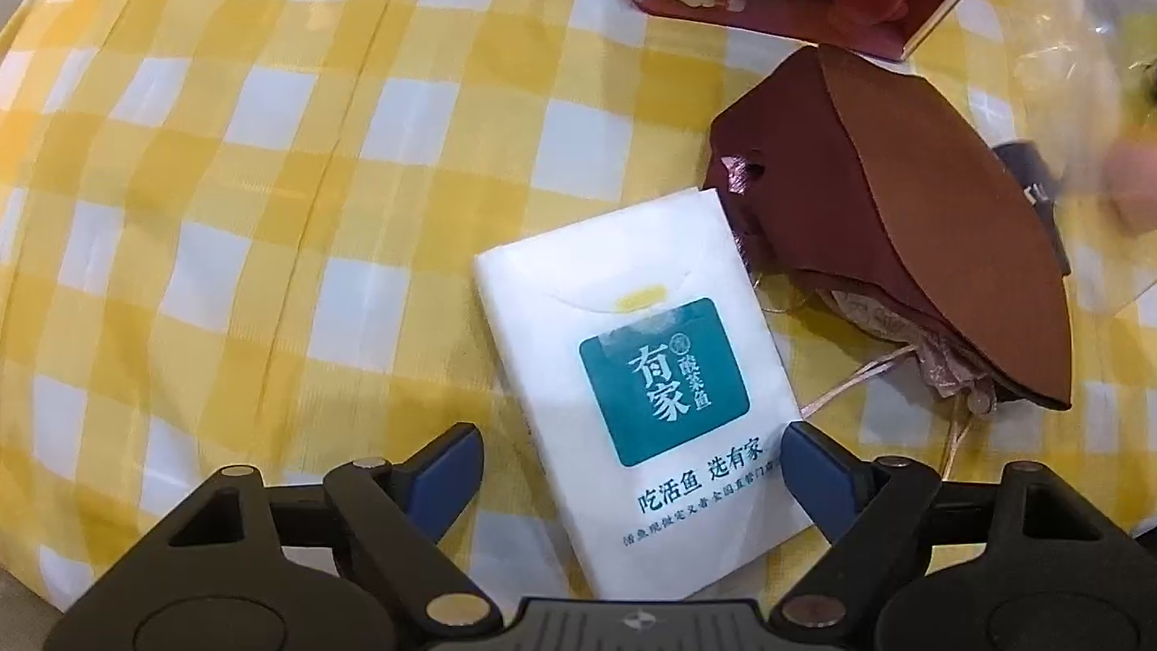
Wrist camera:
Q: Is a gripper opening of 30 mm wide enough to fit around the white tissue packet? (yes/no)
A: No.
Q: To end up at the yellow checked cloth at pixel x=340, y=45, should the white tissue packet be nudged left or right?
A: Left.
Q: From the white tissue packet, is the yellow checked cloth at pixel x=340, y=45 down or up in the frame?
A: Up.
